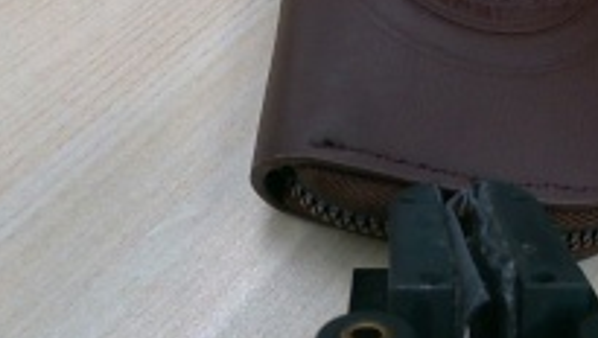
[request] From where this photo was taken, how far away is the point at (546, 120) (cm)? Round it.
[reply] 10 centimeters
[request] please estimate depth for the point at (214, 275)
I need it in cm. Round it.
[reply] 12 centimeters
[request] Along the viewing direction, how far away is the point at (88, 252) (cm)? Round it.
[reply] 12 centimeters
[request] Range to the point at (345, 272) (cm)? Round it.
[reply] 12 centimeters
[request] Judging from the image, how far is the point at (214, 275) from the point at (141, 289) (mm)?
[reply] 13 millimeters
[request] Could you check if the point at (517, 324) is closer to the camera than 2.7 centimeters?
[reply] no
